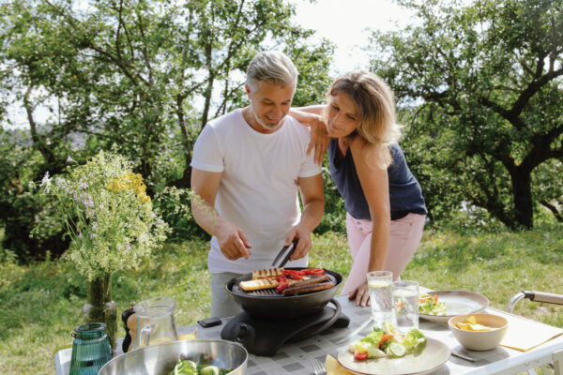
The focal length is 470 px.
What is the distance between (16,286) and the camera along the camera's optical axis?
17.1 feet

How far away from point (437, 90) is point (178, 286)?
21.7 feet

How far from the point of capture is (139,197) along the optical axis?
141cm

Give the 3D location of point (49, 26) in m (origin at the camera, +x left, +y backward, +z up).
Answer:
(3.16, -6.35, 2.19)

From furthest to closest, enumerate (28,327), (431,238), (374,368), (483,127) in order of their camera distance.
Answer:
(483,127) > (431,238) > (28,327) > (374,368)

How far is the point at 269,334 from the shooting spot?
4.70ft

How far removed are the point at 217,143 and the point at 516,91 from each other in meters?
8.49

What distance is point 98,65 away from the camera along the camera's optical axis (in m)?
6.72

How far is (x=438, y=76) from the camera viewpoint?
8.92m

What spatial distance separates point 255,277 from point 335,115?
0.83m

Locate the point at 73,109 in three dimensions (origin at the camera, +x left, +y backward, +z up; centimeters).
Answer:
(291, -654, 110)

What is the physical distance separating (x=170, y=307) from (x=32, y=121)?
20.6ft

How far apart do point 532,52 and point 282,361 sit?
28.9 feet

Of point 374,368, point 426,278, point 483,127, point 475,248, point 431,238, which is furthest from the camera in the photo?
point 483,127

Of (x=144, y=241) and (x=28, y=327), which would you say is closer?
(x=144, y=241)

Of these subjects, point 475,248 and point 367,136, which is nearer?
point 367,136

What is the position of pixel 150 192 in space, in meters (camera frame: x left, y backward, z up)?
(1.81, -6.46, -0.07)

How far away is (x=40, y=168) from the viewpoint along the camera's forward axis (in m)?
6.41

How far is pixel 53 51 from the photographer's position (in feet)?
20.3

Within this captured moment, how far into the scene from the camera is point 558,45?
802cm

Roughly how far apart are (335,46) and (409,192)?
5614 millimetres

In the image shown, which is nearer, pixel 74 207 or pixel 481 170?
pixel 74 207

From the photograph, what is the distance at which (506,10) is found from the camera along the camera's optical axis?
8414 mm
